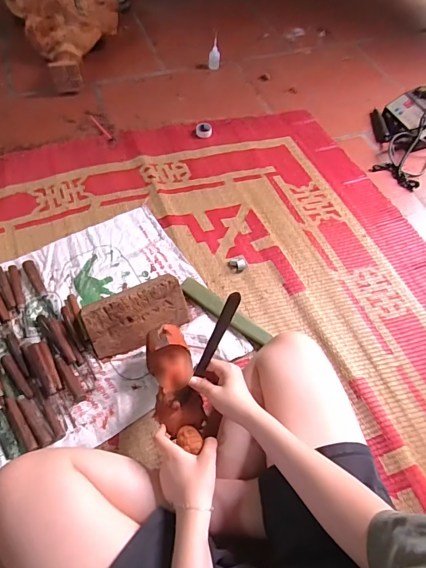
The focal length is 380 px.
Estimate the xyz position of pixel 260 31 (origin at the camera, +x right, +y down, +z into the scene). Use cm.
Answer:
(19.0, -101.8, 152.2)

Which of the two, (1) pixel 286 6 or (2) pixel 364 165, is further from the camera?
(1) pixel 286 6

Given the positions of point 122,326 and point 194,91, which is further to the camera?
point 194,91

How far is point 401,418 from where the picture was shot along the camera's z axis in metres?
0.745

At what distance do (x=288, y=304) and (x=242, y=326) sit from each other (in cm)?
12.6

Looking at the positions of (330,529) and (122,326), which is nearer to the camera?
(330,529)

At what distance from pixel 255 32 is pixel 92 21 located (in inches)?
24.80

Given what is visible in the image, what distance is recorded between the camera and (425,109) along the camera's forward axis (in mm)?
1106

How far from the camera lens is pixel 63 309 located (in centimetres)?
81.0

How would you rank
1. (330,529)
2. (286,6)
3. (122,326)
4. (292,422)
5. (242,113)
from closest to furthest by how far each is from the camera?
(330,529) < (292,422) < (122,326) < (242,113) < (286,6)

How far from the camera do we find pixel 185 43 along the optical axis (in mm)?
1432

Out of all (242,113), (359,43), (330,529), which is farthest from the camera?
(359,43)

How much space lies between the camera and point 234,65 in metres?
1.363

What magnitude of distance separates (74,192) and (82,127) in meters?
0.284

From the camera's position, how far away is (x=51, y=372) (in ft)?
2.386

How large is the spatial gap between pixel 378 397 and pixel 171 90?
1.114 m

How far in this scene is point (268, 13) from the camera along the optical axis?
5.357ft

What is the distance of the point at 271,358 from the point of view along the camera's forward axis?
0.675 m

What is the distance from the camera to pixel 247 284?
2.893 ft

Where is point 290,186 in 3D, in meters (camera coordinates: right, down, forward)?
(0.216, -0.272, 1.058)

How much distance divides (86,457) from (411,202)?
992 mm

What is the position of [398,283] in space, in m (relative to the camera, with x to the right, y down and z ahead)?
(0.446, -0.001, 0.912)

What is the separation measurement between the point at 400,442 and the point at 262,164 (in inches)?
31.03
